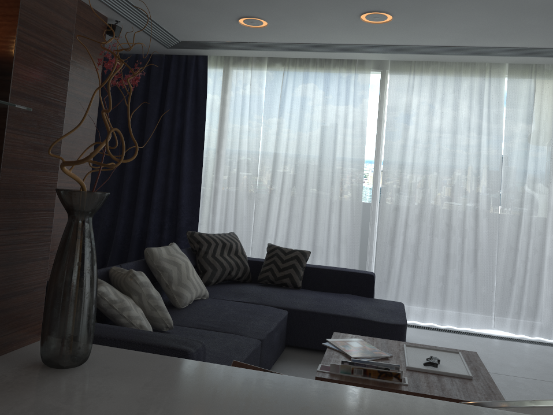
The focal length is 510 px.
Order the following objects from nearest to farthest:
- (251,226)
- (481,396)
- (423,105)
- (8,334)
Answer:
(8,334) < (481,396) < (423,105) < (251,226)

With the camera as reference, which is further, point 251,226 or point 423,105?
point 251,226

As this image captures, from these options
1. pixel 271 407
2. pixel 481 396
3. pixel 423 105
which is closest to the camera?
pixel 271 407

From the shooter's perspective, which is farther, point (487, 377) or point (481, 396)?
point (487, 377)

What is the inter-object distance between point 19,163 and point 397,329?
3.12 meters

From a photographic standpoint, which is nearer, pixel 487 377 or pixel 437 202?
pixel 487 377

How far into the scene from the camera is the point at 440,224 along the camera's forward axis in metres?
5.01

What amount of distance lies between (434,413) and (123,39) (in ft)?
16.2

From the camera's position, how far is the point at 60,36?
1.10m

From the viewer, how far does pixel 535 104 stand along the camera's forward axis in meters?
4.80

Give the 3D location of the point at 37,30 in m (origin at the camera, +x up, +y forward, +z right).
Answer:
(0.36, 1.03, -0.49)

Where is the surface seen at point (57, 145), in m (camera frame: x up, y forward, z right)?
(0.14, 1.13, -0.49)

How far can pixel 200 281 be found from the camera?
3.75 metres

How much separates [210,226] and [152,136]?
1182 mm

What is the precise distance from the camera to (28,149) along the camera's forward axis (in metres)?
1.05

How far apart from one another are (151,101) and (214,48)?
3.26 ft

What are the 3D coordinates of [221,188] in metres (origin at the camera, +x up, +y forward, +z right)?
(0.20, 5.50, -0.60)

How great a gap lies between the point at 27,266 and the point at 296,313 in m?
2.88

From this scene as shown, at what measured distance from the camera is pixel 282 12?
154 inches

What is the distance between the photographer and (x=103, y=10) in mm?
4218

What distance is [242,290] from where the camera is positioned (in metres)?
4.15

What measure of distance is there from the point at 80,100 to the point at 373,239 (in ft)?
10.0

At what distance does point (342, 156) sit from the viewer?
5177 mm
